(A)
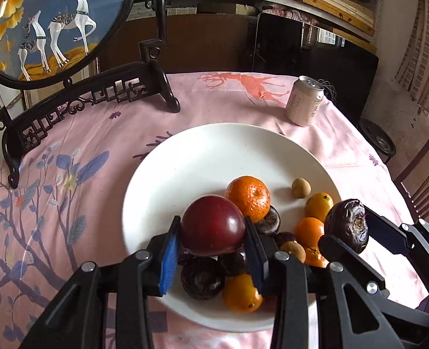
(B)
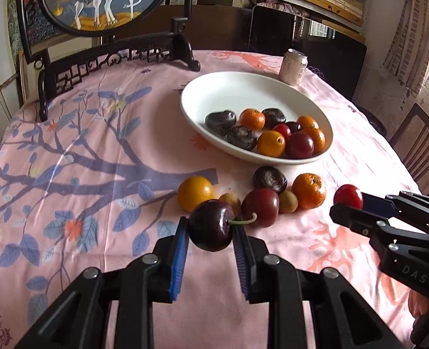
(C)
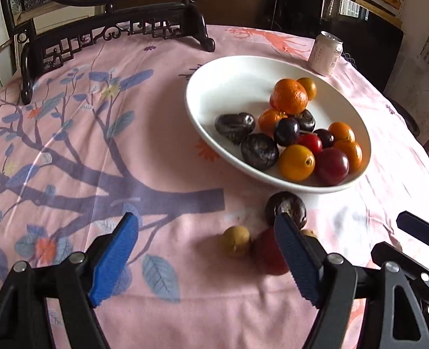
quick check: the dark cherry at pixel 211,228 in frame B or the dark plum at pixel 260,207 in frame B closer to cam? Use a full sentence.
The dark cherry at pixel 211,228 in frame B and the dark plum at pixel 260,207 in frame B differ in depth, and the closer of them is the dark cherry.
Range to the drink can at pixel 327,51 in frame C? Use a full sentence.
The drink can at pixel 327,51 in frame C is at a depth of 0.352 m.
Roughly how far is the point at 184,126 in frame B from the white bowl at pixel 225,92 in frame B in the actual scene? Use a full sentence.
As the crow flies, the point at 184,126 in frame B to the white bowl at pixel 225,92 in frame B is 0.129 m.
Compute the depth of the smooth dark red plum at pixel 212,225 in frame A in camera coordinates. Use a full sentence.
The smooth dark red plum at pixel 212,225 in frame A lies at roughly 0.097 m from the camera.
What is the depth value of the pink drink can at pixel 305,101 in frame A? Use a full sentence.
Along the camera's viewing axis, the pink drink can at pixel 305,101 in frame A is 0.297 m out.
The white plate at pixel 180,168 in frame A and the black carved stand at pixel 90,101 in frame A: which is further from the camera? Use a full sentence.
Depth comparison of the white plate at pixel 180,168 in frame A and the black carved stand at pixel 90,101 in frame A: the farther is the black carved stand.
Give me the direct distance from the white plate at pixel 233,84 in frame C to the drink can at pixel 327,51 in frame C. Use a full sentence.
Measured point to point, the white plate at pixel 233,84 in frame C and the drink can at pixel 327,51 in frame C are 0.246 m apart.
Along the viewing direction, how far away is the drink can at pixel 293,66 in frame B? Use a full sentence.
The distance from the camera to the drink can at pixel 293,66 in frame B is 0.420 m.
